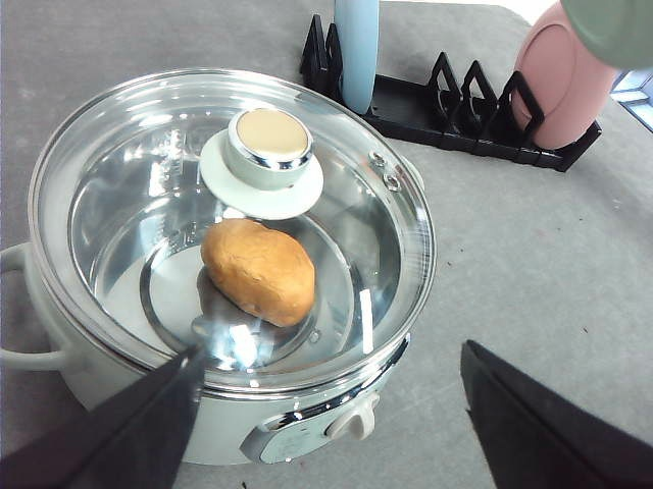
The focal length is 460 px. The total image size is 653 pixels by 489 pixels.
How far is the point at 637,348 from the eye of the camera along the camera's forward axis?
52.5 cm

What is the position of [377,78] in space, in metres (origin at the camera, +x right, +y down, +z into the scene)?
(0.054, -0.238, 0.670)

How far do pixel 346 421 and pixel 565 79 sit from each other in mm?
534

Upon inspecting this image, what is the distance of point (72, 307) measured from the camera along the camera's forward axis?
8.69 inches

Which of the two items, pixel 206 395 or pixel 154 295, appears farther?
pixel 154 295

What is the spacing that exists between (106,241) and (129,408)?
0.25 metres

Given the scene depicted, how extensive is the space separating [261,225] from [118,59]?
36.5cm

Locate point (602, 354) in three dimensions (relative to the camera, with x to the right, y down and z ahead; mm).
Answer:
(284, 120, 504)

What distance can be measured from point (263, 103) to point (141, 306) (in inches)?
6.79

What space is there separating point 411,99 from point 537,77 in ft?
0.57

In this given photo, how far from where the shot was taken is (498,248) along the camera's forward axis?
22.00 inches

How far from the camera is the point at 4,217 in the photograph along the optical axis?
390mm

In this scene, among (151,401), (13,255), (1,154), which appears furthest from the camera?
(1,154)

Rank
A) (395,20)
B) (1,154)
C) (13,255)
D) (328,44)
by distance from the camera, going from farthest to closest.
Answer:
(395,20)
(328,44)
(1,154)
(13,255)

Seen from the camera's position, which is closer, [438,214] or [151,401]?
[151,401]

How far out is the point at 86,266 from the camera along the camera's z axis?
0.27 meters

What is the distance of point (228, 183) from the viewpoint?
0.821 ft

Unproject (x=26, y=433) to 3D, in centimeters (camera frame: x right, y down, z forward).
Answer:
(-20.5, 12.4, 30.3)

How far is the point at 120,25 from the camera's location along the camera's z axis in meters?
0.59

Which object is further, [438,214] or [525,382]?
[438,214]

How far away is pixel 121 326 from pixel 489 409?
0.598ft

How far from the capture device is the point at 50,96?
0.49 metres

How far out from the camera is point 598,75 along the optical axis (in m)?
0.56
